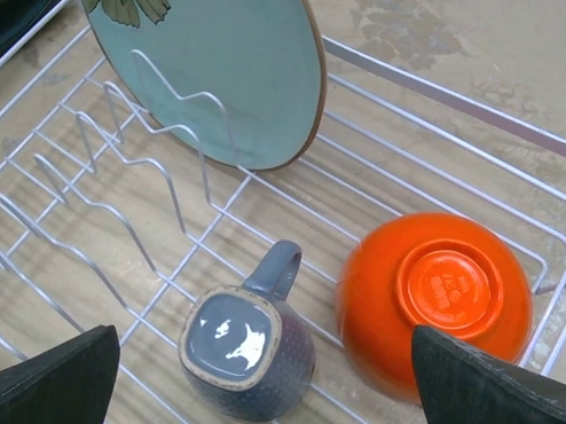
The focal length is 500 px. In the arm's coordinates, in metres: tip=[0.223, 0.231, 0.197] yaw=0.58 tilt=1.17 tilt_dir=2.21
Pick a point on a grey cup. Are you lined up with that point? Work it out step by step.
Grey cup: at (245, 347)
Spot straight below the gripper: (288, 368)
Offset right in the image ≈ -0.018 m
Offset up in the image ≈ 0.008 m
Image right, in the arm's axes = (cos(yaw), sin(yaw)) = (cos(0.58), sin(0.58)) = (0.836, 0.548)
Image up, in the arm's axes = (-sin(yaw), cos(yaw)) = (-0.548, 0.836)
Move = offset right · image right + offset up · image up = -0.018 · (0.836, 0.548) + 0.008 · (-0.548, 0.836) = (-0.019, -0.003) m
Goal = tip + move = (0.223, 0.231) + (-0.019, -0.003) = (0.204, 0.228) m
Length of the move = √((-0.019)² + (-0.003)²) = 0.019 m
Lined up (within 0.02 m)? 0.019 < 0.02, so yes
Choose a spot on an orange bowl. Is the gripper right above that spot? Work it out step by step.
Orange bowl: at (431, 273)
Spot straight below the gripper: (288, 368)
Offset right in the image ≈ 0.071 m
Offset up in the image ≈ 0.046 m
Image right, in the arm's axes = (cos(yaw), sin(yaw)) = (cos(0.58), sin(0.58)) = (0.836, 0.548)
Image up, in the arm's axes = (-sin(yaw), cos(yaw)) = (-0.548, 0.836)
Move = offset right · image right + offset up · image up = 0.071 · (0.836, 0.548) + 0.046 · (-0.548, 0.836) = (0.034, 0.077) m
Goal = tip + move = (0.223, 0.231) + (0.034, 0.077) = (0.257, 0.308) m
Length of the move = √(0.034² + 0.077²) = 0.084 m
Lined up (within 0.02 m)? 0.084 ≥ 0.02, so no
